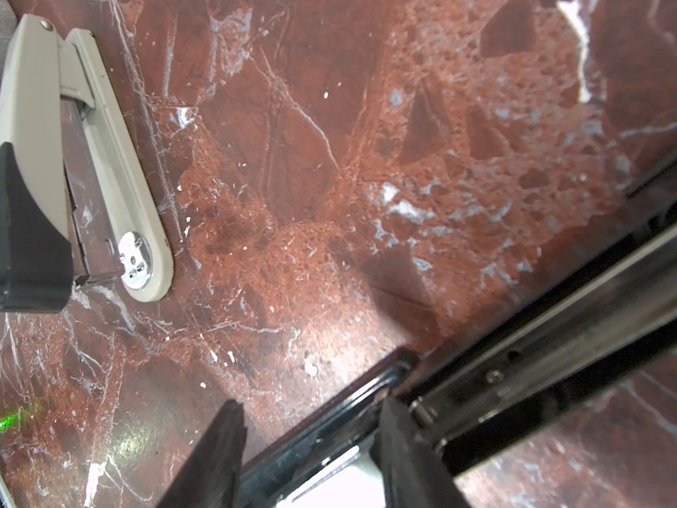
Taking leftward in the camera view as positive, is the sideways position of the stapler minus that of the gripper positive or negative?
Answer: positive
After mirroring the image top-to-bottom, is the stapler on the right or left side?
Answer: left
